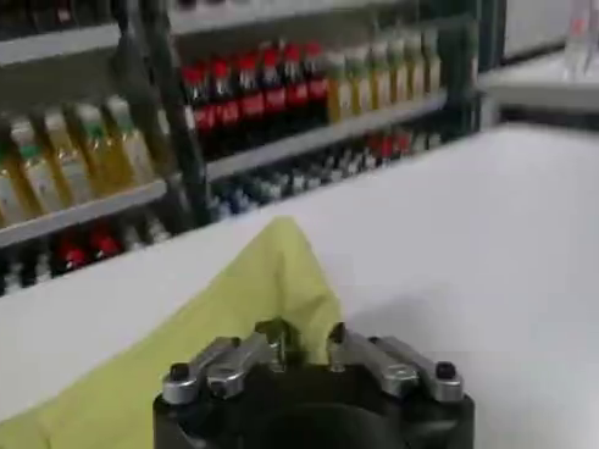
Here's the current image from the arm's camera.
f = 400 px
(1) Which is more close to camera, the point at column 1, row 256 or the table located at column 520, row 258?
Solution: table located at column 520, row 258
(2) Using depth, how far is the point at column 1, row 256 from the table located at column 520, row 258? (in centimetres)
Solution: 119.1
(3) How far does the point at column 293, row 178 lie from the point of view of this shot? (in centimetres)
Solution: 131.0
(4) Looking at this photo, what's the depth of the point at column 409, row 148? (in centimetres)
Solution: 139.7
(5) What distance is the point at column 255, row 158 from the camera at? (in centimetres)
Solution: 109.4
